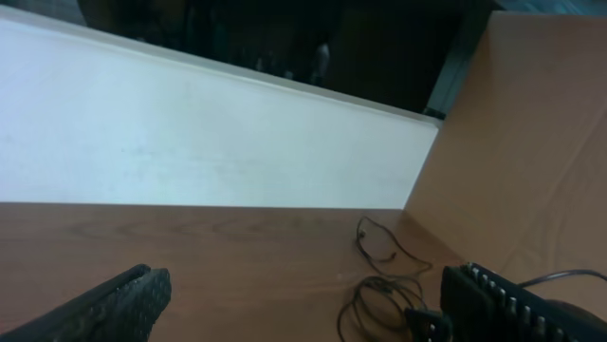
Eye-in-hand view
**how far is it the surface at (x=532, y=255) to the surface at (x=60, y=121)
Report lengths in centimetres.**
118.7 centimetres

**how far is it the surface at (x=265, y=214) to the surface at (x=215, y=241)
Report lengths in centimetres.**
20.3 centimetres

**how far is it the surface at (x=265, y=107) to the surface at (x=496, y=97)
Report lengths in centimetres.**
72.2 centimetres

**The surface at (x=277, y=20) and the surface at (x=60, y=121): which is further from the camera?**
the surface at (x=277, y=20)

